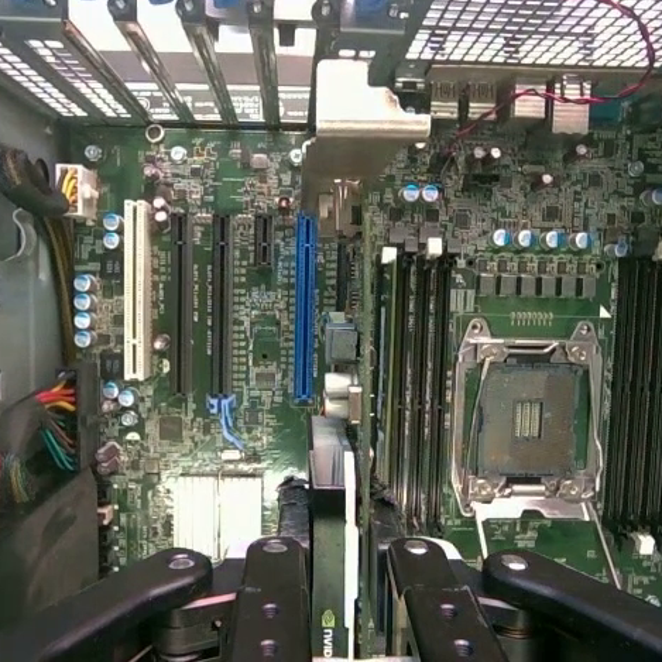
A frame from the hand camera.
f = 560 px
Moving sideways, through which edge could the open processor socket leave the frame after the shorter trip: right or left? right
Which edge of the photo, right or left, is the open processor socket nearer to? right
Would the lens need a shorter focus distance for the open processor socket than for the gpu? no
